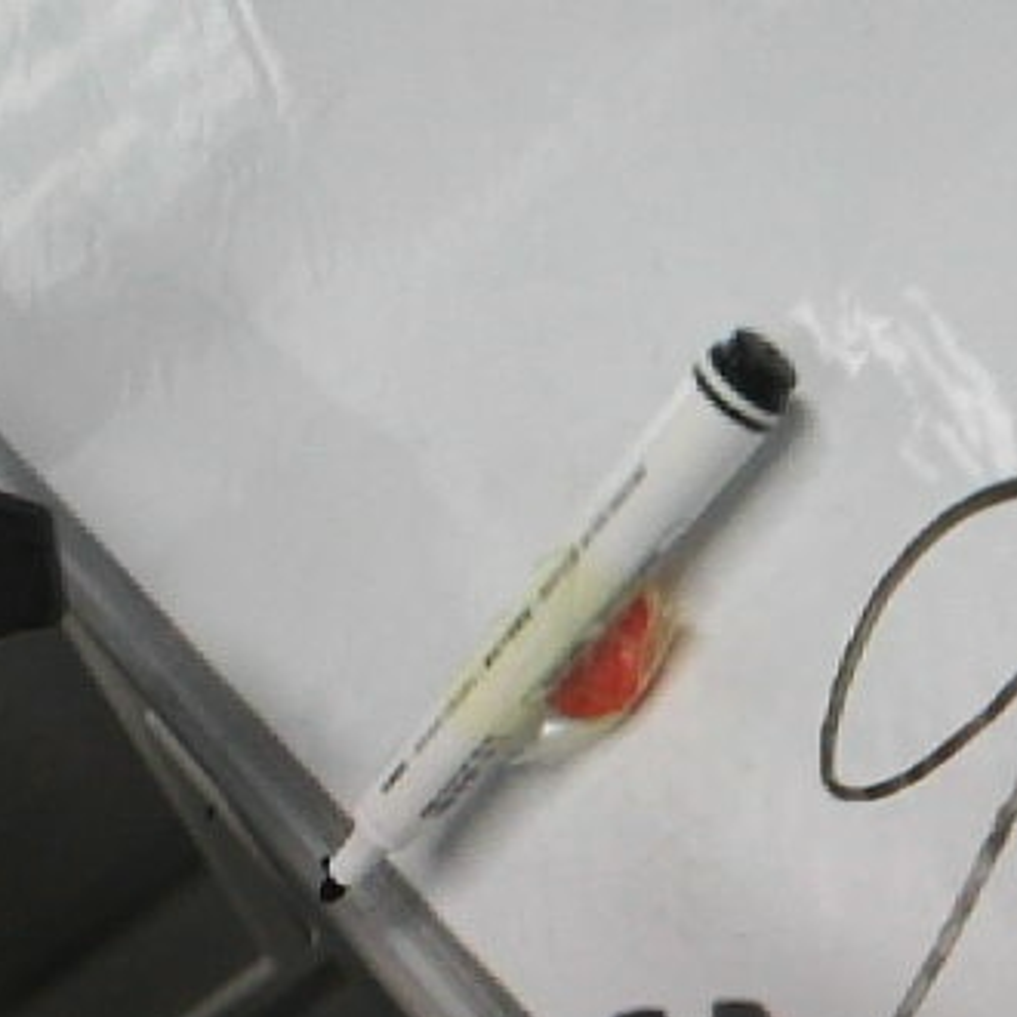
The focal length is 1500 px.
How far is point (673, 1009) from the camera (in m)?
0.27
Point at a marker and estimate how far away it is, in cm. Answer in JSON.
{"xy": [728, 402], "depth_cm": 23.1}
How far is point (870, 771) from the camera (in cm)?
23.9
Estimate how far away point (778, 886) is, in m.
0.25
